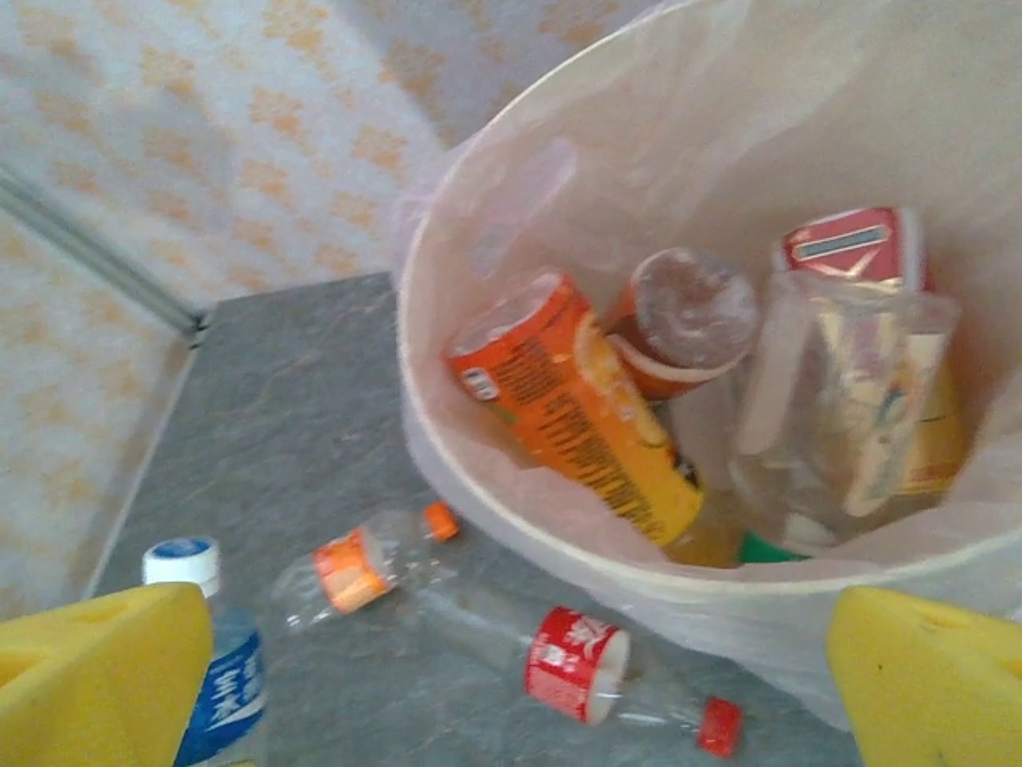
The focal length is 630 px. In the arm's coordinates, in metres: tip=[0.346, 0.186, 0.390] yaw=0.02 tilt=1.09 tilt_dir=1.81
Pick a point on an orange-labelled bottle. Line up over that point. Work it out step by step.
Orange-labelled bottle: at (360, 563)
Where the gripper would land: (759, 746)
Offset right in the image ≈ -0.270 m
Offset up in the image ≈ 0.129 m
Image right, in the arm's axes = (cos(yaw), sin(yaw)) = (cos(0.02), sin(0.02)) = (1.000, 0.020)
Image up, in the arm's axes = (-sin(yaw), cos(yaw)) = (-0.020, 1.000)
Move = offset right × image right + offset up × image up = -0.270 × (1.000, 0.020) + 0.129 × (-0.020, 1.000) = (-0.273, 0.124) m
Goal = tip + move = (0.346, 0.186) + (-0.273, 0.124) = (0.073, 0.310) m
Length of the move = √((-0.273)² + 0.124²) = 0.300 m
Lined up to begin with (within 0.02 m)? 0.300 ≥ 0.02, so no
